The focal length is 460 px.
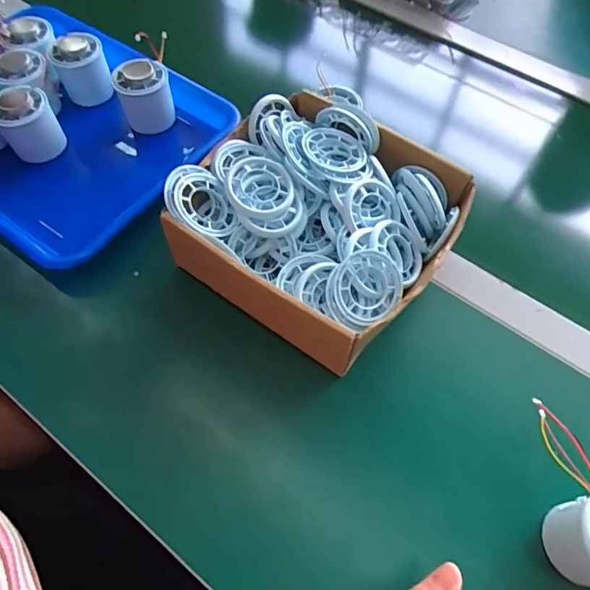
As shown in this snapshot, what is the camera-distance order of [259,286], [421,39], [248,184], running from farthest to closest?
[421,39] > [248,184] > [259,286]

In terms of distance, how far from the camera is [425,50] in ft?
2.252

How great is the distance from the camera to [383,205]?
0.397 meters

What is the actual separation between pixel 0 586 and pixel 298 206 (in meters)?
0.316

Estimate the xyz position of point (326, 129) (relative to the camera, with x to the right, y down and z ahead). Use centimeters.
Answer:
(2.8, -14.9, 41.7)

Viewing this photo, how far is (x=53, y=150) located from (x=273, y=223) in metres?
0.259

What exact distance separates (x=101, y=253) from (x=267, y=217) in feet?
0.514

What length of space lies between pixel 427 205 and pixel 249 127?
0.174m

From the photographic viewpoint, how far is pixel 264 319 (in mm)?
385

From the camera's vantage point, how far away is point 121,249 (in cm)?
41.1

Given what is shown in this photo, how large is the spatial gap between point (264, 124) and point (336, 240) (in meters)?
0.129

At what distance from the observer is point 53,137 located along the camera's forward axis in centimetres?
46.1

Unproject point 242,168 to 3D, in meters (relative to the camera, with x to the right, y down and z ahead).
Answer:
(-0.043, -0.105, 0.384)

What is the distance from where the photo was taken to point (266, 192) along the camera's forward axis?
1.276 ft

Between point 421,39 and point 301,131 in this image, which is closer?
point 301,131

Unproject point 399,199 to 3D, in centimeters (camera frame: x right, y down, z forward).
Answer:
(8.9, -8.1, 39.4)

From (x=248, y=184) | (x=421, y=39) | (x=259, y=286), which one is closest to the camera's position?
(x=259, y=286)

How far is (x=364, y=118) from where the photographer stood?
0.417 metres

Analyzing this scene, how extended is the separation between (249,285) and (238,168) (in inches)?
4.16

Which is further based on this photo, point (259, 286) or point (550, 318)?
point (550, 318)

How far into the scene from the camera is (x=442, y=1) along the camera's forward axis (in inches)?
24.28

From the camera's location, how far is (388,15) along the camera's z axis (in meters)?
0.661
